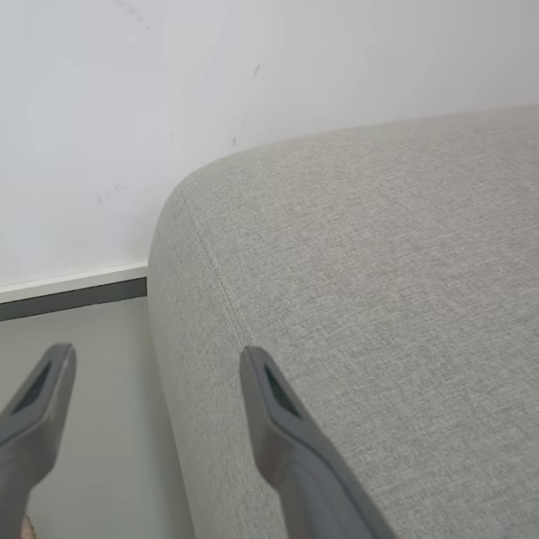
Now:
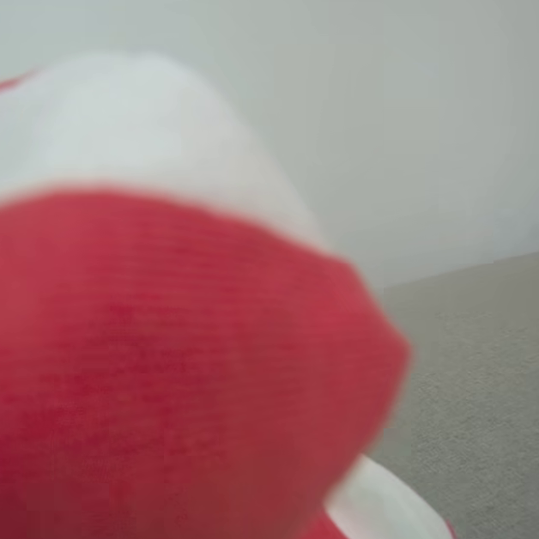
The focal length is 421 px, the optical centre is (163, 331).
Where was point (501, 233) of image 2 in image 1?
out of view
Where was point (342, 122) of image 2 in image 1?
out of view
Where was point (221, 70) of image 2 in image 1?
out of view
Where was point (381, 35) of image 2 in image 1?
out of view
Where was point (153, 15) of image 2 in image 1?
out of view
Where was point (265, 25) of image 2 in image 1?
out of view
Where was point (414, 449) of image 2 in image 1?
out of view
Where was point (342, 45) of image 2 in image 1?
out of view
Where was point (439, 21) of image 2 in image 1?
out of view
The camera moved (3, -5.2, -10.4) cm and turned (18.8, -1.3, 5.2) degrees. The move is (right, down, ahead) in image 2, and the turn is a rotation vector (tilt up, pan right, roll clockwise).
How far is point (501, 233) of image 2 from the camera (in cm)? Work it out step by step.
Same point in image 1: out of view, so can't triangulate
Estimated depth ≈ 81.2 cm
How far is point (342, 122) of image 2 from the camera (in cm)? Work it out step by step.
Same point in image 1: out of view, so can't triangulate
Estimated depth ≈ 66.8 cm
